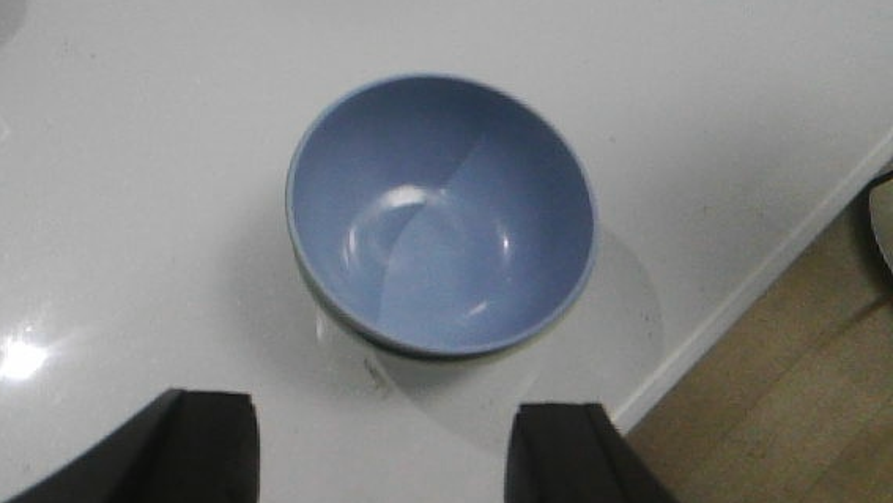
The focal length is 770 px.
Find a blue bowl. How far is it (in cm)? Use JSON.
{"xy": [440, 213], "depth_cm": 38.4}
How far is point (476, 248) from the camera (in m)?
0.379
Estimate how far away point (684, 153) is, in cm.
41.8
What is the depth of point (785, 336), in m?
1.189
